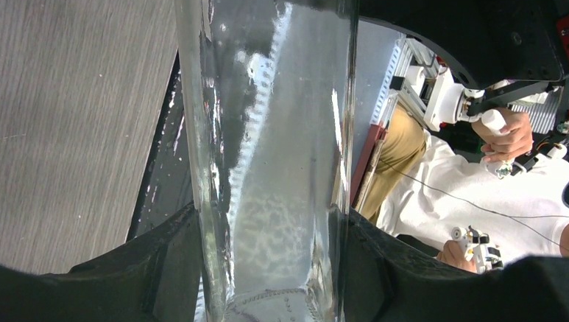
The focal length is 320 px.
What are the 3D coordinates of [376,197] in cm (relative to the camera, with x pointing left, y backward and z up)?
(-29.4, -102.6, -11.8)

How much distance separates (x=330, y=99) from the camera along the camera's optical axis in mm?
98

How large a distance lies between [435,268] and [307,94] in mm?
57

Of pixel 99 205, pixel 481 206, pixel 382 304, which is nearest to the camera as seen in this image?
pixel 382 304

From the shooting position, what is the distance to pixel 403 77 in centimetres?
71.1

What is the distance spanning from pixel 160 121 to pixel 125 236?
11.4 centimetres

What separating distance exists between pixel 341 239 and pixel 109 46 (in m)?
0.230

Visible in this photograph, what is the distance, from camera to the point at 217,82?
0.293ft

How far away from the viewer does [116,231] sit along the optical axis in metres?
0.284

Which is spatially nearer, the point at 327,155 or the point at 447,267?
the point at 447,267

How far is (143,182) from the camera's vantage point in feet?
0.960

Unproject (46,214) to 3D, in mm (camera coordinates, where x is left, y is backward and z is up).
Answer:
(182, -234, -40)

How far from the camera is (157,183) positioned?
304mm

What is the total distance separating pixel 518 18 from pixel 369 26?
46.9 cm

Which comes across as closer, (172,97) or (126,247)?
(126,247)

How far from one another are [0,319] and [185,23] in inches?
2.94

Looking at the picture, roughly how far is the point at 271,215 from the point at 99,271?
5.2 cm

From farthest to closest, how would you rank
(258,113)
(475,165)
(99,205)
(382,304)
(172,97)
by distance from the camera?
(475,165) > (172,97) > (99,205) > (258,113) > (382,304)

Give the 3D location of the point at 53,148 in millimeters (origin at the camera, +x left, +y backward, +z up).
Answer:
(170, -226, 9)

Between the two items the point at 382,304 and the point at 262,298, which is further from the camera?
the point at 262,298

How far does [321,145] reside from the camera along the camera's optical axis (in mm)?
101

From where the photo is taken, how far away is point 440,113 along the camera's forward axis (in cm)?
93.8

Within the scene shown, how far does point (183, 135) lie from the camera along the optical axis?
314mm
